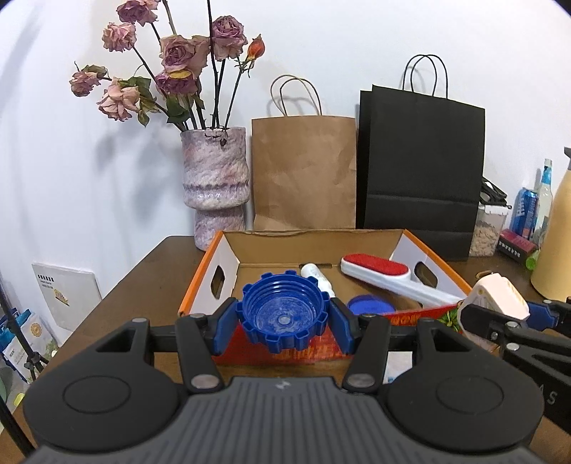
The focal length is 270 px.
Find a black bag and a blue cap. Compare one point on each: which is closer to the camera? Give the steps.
Black bag: pixel (421, 145), depth: about 41.8 cm
Blue cap: pixel (282, 309), depth: about 15.1 cm
Compare the depths: 15.1 < 41.8
Answer: blue cap
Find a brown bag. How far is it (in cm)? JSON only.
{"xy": [304, 165], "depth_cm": 49.1}
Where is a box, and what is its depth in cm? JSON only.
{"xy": [236, 258], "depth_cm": 45.5}
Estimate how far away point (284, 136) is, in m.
0.49
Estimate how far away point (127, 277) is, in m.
0.42
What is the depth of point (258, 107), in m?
0.51
